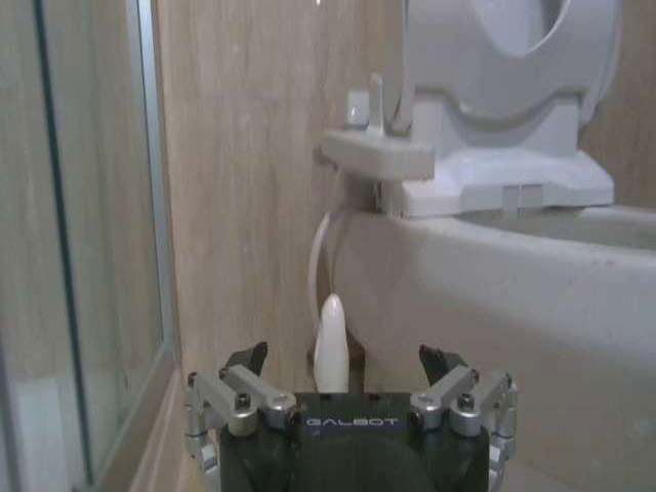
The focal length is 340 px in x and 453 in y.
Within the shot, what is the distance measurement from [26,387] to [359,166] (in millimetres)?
377

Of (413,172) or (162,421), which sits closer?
(413,172)

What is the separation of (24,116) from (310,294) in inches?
14.92

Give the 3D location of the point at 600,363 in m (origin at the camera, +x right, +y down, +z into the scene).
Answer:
(0.214, 0.068, 0.263)

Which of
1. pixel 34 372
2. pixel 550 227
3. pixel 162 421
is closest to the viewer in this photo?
pixel 34 372

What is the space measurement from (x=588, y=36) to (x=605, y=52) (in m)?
0.043

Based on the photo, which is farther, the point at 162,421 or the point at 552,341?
the point at 162,421

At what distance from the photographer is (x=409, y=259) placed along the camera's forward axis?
420mm

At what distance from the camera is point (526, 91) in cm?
52.3

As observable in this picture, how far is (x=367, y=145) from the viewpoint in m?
0.365

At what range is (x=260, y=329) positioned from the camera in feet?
2.437

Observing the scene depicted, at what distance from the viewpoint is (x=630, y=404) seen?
0.828 ft

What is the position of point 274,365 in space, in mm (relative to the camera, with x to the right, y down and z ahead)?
(-132, 198, 760)

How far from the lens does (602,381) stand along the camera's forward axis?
264mm

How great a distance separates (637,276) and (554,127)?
14.77 inches

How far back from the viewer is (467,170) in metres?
0.514

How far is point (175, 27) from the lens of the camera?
643mm

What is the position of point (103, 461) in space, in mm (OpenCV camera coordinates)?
(-313, 218, 453)

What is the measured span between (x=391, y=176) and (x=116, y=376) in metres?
0.484

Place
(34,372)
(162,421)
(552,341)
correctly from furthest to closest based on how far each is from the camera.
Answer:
(162,421) > (34,372) > (552,341)

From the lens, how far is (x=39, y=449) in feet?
1.099

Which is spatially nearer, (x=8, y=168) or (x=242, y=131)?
(x=8, y=168)

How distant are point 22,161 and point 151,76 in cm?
37.4
